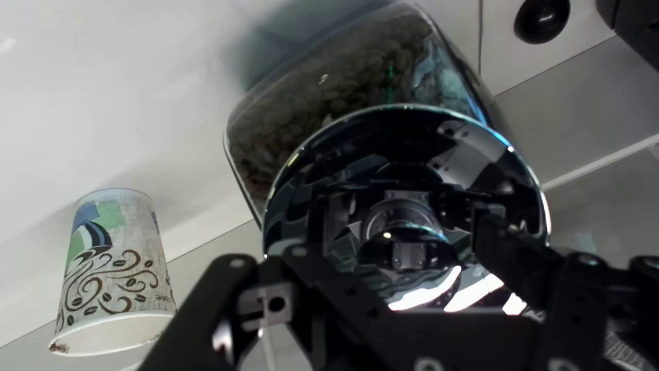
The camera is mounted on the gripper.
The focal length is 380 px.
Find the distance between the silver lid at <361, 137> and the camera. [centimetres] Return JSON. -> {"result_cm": 15.8}
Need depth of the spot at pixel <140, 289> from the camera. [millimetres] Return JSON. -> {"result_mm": 273}
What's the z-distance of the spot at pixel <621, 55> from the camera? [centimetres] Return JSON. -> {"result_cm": 34.1}
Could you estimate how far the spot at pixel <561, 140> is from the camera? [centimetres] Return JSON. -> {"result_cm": 33.8}
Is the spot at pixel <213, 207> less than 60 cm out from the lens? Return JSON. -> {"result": true}
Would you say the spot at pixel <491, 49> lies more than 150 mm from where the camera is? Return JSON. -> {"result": true}
